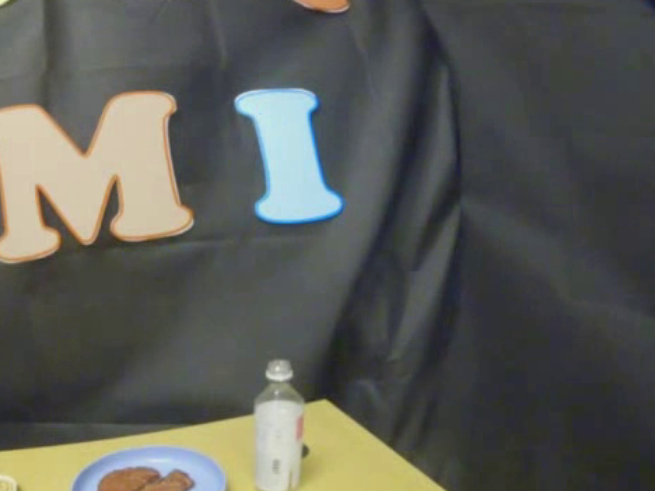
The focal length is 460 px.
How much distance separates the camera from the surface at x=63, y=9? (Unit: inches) Roughly 27.5 inches from the viewpoint.
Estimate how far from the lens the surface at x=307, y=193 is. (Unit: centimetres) Maybe 87.9 centimetres.
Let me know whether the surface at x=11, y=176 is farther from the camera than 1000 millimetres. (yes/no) No
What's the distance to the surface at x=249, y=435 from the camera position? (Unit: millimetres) Maybe 631 millimetres.
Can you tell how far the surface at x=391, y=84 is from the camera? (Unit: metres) Approximately 0.982 metres.
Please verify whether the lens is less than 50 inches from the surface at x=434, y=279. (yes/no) Yes
